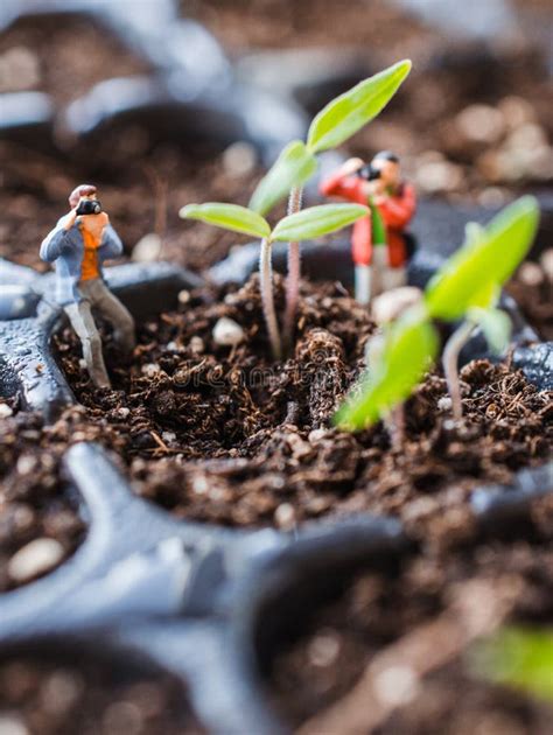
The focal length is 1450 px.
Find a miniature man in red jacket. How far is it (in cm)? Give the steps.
Location: (379, 223)
Edges: (377, 153), (382, 292)
Size in the image = √((382 - 377)² + (292 - 153)²) = 139 px
Actual size ≈ 1.5 cm
Depth = focal length × actual size / size in the image = 1450 × 1.5 / 139 = 15.6 cm
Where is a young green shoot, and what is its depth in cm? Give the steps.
Location: (306, 160)
Edges: (285, 340), (406, 60)
Size in the image = √((406 - 285)² + (340 - 60)²) = 305 px
Actual size ≈ 2.9 cm
Depth = focal length × actual size / size in the image = 1450 × 2.9 / 305 = 13.8 cm
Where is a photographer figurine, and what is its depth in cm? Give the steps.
Location: (85, 275)
Edges: (74, 191), (106, 385)
Size in the image = √((106 - 74)² + (385 - 191)²) = 197 px
Actual size ≈ 1.9 cm
Depth = focal length × actual size / size in the image = 1450 × 1.9 / 197 = 14.0 cm
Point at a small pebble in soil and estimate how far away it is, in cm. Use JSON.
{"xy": [35, 559], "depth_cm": 12.3}
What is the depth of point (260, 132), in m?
0.194
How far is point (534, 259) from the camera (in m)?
0.177
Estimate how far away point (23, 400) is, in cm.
14.0
